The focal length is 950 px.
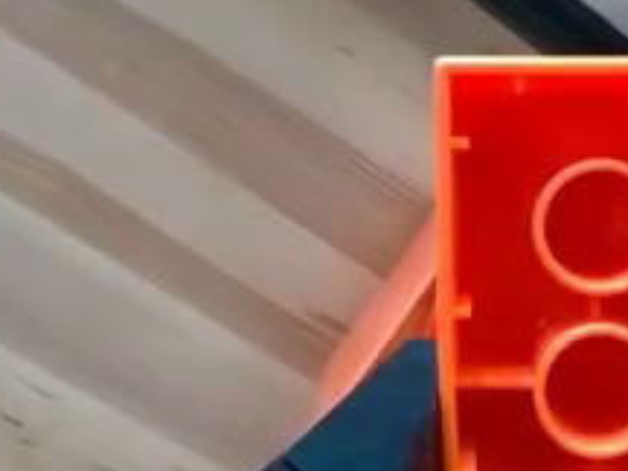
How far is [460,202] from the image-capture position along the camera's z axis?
90 mm

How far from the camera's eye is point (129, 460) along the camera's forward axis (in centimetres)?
35.0

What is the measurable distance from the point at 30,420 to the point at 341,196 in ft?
0.426

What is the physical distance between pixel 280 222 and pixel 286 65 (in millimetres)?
54

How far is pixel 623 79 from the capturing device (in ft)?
0.276

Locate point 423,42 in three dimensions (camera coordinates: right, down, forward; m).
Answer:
(0.038, -0.067, 0.324)

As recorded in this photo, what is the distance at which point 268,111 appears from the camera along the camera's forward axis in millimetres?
327

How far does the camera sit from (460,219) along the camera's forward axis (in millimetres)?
90

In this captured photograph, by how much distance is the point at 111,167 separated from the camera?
1.080ft

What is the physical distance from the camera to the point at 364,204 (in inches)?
13.19

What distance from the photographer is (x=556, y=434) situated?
0.084 metres

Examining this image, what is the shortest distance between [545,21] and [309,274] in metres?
0.120

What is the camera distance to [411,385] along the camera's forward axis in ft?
0.298

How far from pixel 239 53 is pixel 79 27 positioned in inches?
1.98

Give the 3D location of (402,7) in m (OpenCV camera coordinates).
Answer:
(0.031, -0.078, 0.322)

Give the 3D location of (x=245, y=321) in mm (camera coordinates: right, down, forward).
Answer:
(-22, 30, 342)

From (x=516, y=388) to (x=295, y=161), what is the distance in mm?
248
